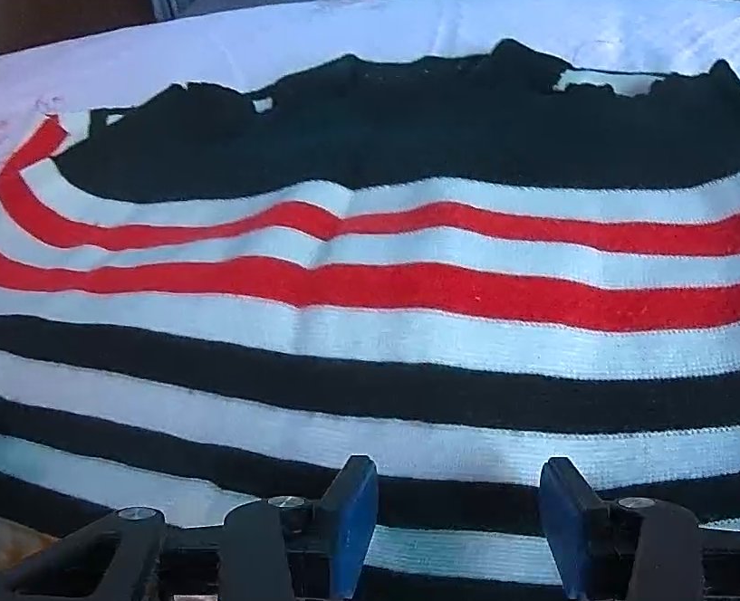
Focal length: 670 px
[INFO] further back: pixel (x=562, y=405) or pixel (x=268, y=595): Pixel (x=562, y=405).
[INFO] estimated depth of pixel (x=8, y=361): 24.0 cm.
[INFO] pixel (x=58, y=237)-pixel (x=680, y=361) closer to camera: Pixel (x=680, y=361).
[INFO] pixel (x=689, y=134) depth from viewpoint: 25.5 cm.
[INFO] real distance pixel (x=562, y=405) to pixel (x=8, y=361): 20.7 cm.
